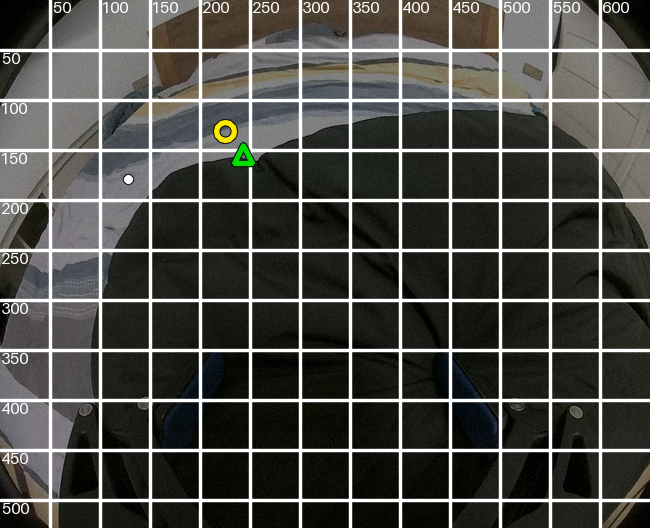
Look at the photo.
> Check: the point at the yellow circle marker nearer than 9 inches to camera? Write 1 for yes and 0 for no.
0
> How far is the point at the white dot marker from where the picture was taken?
15.5 inches
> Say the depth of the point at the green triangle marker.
14.4 inches
